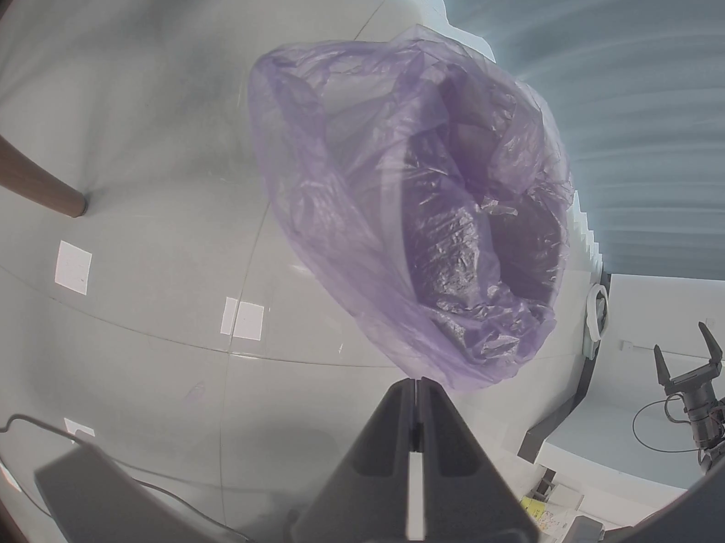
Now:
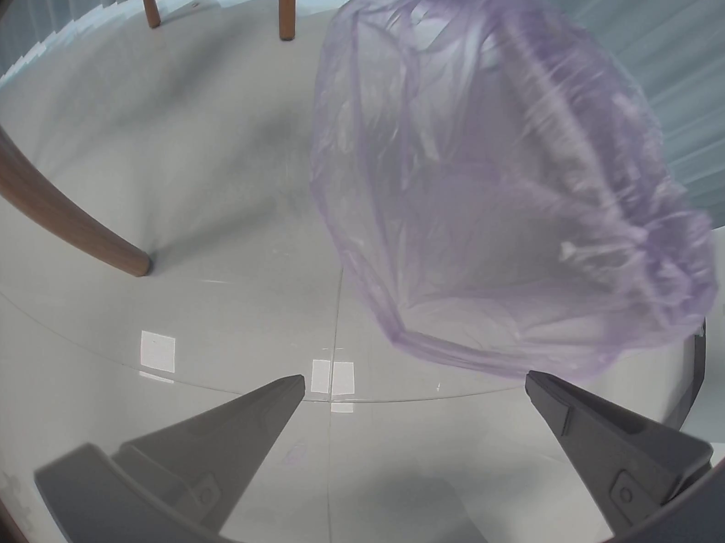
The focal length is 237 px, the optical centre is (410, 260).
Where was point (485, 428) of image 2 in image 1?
[361, 395]
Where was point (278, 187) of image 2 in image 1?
[214, 147]
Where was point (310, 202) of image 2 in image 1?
[241, 168]
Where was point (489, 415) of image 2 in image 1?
[366, 385]
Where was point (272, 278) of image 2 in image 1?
[193, 236]
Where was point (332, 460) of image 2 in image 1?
[227, 402]
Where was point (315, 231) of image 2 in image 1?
[240, 198]
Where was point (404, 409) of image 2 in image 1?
[292, 367]
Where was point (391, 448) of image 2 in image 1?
[277, 398]
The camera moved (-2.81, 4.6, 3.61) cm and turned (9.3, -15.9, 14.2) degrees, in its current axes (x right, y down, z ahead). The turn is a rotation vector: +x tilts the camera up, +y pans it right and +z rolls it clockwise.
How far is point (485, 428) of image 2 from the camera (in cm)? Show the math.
Same point in image 1: (361, 395)
Lens distortion: too large to triangulate
Depth by eye ~ 28.4 cm
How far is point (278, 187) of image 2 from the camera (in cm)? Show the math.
Same point in image 1: (214, 147)
Lens distortion: too large to triangulate
Depth by eye ~ 25.4 cm
